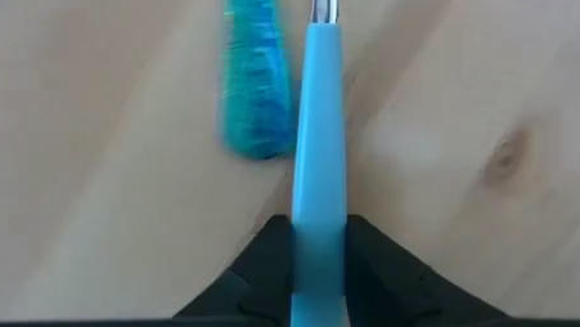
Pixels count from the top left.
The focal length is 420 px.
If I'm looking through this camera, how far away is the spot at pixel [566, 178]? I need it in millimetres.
111
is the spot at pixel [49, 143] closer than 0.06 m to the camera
No.
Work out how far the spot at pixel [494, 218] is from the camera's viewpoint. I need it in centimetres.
11.2
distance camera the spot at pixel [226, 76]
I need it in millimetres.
106
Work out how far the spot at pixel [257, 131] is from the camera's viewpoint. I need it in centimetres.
10.5
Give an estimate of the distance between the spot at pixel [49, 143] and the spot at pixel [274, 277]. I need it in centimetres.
7.6
